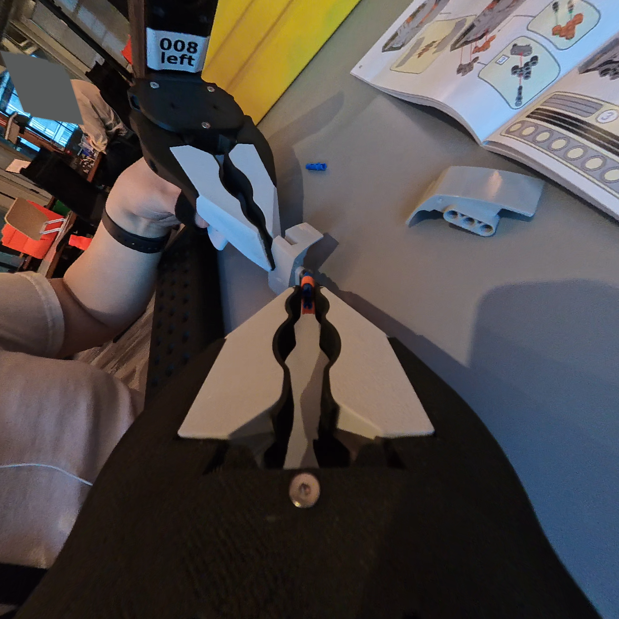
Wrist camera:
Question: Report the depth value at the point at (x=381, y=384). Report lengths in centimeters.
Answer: roughly 7.7 cm

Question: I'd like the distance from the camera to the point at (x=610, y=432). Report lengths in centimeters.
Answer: roughly 8.3 cm

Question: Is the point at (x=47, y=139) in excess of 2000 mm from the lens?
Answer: yep

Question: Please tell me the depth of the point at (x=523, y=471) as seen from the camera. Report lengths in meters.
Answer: roughly 0.091 m

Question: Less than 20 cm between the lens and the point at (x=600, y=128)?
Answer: yep

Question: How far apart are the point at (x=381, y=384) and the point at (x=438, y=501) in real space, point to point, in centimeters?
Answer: roughly 3.2 cm

